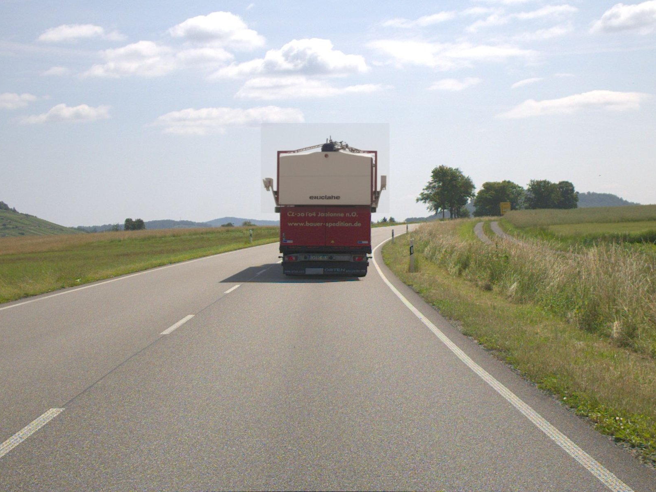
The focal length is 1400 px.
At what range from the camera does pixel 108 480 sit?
826cm

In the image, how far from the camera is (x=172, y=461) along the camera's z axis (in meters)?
8.98

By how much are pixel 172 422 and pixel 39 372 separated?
4.05 meters

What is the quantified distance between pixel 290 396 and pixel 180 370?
8.29ft

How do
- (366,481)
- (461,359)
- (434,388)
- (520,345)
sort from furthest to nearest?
(520,345) > (461,359) > (434,388) > (366,481)

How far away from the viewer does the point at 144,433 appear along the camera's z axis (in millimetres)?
10234

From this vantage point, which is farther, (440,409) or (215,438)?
(440,409)

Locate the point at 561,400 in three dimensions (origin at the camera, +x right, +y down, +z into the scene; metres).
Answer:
(2.09, 1.37, 12.59)

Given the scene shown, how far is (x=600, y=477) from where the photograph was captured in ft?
28.0

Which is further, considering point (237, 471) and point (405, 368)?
point (405, 368)

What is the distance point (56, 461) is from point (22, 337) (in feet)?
34.8

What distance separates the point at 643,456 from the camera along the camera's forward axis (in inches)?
374

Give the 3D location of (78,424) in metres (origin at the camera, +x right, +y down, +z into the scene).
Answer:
(-1.88, 1.34, 10.56)

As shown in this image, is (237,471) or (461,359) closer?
(237,471)

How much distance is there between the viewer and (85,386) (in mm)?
13114

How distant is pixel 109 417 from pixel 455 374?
467cm

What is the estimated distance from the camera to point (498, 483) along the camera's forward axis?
8374 millimetres

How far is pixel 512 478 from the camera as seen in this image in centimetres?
845

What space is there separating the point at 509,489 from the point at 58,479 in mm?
2658

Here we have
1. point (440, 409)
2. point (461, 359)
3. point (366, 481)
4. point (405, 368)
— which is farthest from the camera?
point (461, 359)

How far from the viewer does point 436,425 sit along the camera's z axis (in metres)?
10.7

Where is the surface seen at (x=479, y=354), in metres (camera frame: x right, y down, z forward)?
(1.79, 1.27, 16.58)

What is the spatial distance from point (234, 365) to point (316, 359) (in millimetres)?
1144
